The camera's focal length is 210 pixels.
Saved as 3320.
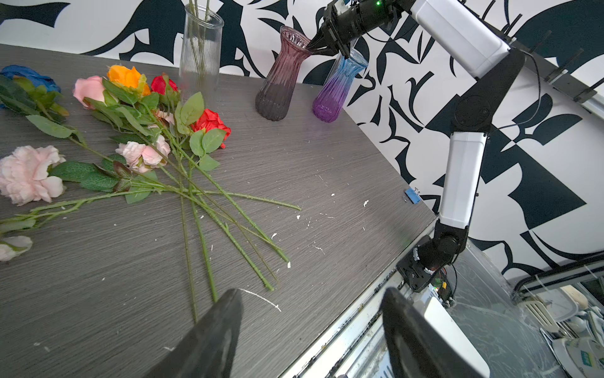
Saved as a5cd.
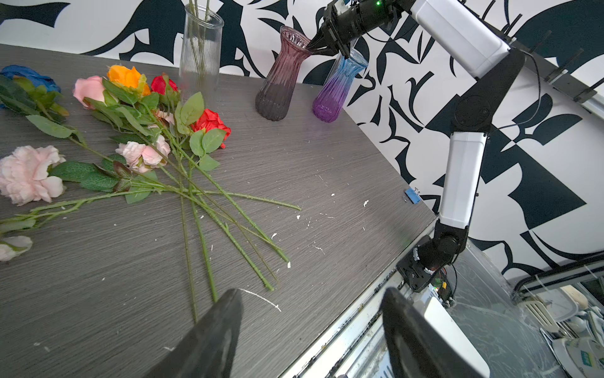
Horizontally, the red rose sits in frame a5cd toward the left.
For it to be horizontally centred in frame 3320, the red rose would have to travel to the right.
